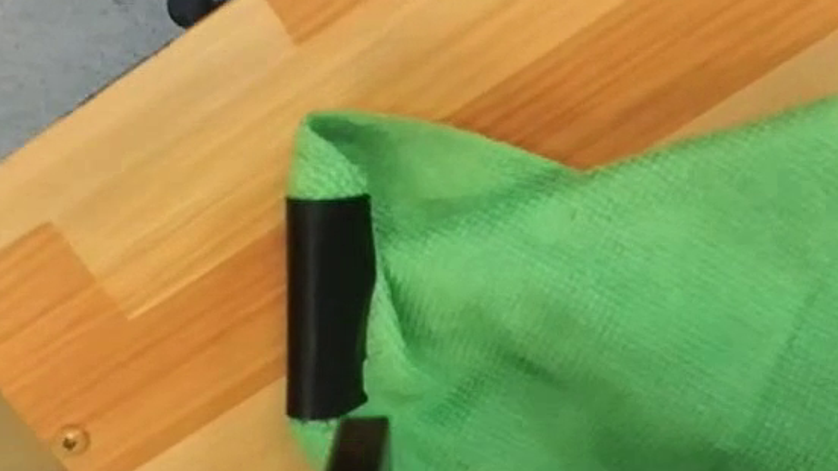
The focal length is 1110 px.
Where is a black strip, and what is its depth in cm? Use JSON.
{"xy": [331, 228], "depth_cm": 23.6}
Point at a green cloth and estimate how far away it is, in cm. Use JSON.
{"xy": [715, 335], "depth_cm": 21.9}
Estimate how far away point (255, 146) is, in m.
0.252
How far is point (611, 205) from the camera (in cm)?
21.9
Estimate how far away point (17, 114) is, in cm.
78.6
